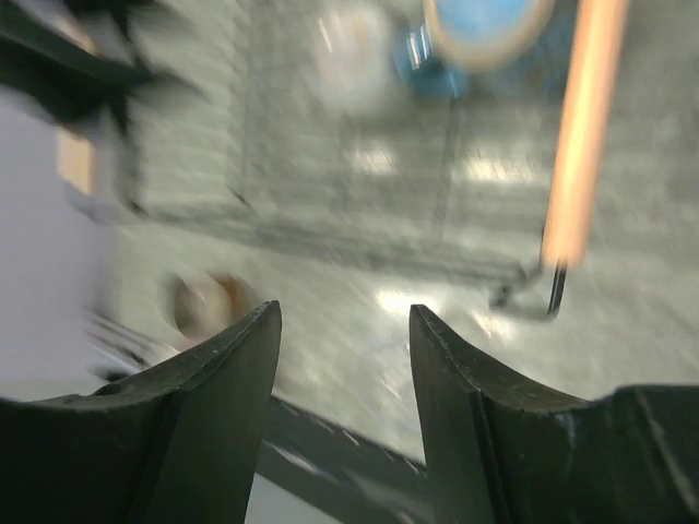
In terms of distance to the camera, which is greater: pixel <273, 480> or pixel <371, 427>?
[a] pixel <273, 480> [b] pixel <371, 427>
[a] pixel <273, 480>
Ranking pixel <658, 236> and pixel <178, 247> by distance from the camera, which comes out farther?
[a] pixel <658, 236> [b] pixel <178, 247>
[b] pixel <178, 247>
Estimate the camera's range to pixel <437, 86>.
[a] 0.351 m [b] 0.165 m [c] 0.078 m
[a] 0.351 m
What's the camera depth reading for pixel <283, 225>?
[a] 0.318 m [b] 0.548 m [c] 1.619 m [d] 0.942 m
[b] 0.548 m
